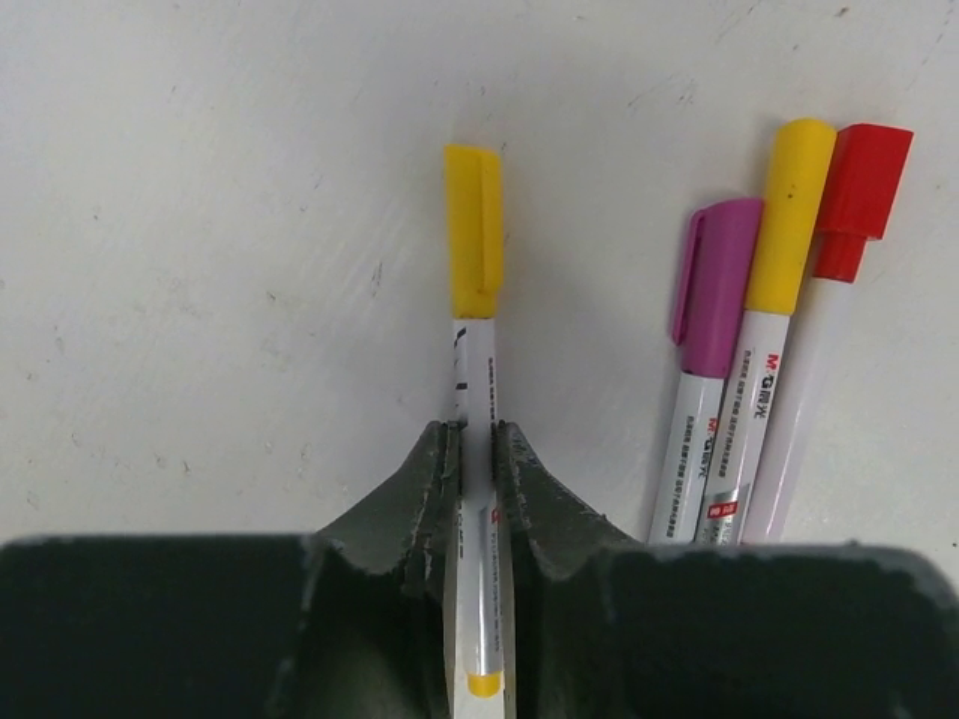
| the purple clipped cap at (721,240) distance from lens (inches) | 5.2 |
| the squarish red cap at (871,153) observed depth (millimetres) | 126 |
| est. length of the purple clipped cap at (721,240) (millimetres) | 40 |
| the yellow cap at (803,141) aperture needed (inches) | 0.4 |
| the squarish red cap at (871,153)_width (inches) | 0.6 |
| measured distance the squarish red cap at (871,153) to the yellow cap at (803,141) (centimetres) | 1.5 |
